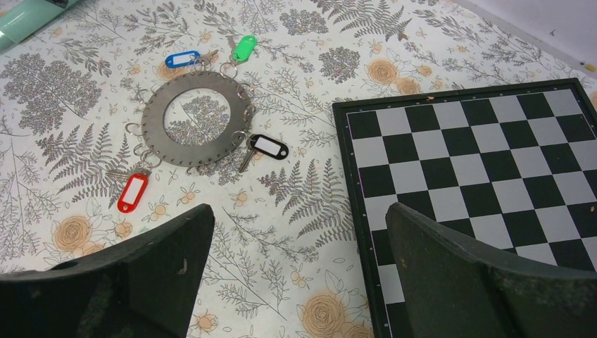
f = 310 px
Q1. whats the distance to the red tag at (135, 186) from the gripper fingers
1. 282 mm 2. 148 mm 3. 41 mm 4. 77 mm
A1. 1

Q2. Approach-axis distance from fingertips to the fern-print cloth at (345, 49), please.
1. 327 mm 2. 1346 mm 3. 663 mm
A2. 1

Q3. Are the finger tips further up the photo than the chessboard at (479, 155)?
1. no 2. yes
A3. 1

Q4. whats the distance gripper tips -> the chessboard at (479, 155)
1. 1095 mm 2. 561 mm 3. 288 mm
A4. 3

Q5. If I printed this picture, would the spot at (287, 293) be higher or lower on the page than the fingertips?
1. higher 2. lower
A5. 2

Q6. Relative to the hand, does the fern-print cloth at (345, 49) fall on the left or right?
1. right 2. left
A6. 1

